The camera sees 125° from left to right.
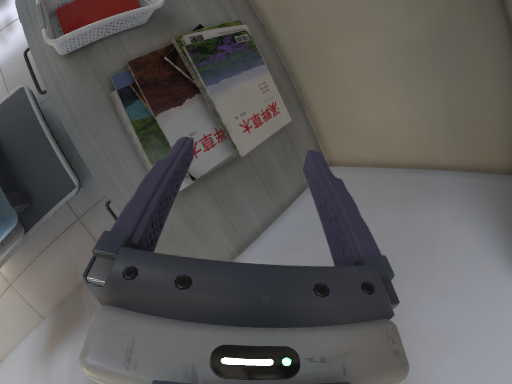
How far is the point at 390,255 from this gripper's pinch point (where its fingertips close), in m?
0.358

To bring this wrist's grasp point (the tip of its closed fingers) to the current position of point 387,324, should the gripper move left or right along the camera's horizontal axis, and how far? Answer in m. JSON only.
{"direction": "right", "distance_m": 0.039}

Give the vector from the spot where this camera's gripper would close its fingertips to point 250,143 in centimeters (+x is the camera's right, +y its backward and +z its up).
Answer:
(-0.8, -36.1, 8.3)

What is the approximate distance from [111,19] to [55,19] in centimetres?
17.9

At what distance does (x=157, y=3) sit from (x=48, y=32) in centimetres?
22.8

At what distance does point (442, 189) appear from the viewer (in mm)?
420

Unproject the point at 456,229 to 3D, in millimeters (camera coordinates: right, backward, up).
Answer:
(377, -324, -70)

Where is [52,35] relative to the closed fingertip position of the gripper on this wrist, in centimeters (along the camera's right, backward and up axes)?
(-40.5, -10.1, 28.7)

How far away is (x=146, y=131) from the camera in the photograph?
426 mm

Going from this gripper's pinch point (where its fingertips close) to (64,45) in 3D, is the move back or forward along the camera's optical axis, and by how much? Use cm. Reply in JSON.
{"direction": "forward", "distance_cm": 10.6}

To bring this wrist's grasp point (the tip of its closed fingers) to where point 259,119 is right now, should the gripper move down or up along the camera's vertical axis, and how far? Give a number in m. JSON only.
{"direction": "up", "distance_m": 0.146}

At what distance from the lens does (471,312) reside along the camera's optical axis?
0.200 meters

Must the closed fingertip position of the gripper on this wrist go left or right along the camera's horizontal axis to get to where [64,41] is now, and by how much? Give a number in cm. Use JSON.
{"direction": "left", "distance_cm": 34.2}

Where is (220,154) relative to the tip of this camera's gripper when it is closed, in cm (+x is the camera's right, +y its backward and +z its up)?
(-7.5, -35.1, 5.6)

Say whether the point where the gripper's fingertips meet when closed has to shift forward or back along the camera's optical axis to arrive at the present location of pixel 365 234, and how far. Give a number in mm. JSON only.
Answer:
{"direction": "back", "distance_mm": 71}

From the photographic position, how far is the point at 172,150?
5.45 inches

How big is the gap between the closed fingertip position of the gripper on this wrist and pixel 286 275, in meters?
0.117

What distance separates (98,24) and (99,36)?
7.3 centimetres

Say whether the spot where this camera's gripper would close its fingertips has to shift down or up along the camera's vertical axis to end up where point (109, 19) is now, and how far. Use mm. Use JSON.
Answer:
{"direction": "up", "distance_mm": 283}

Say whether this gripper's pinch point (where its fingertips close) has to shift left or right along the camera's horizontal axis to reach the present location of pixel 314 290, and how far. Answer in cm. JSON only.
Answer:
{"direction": "right", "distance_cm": 2.0}
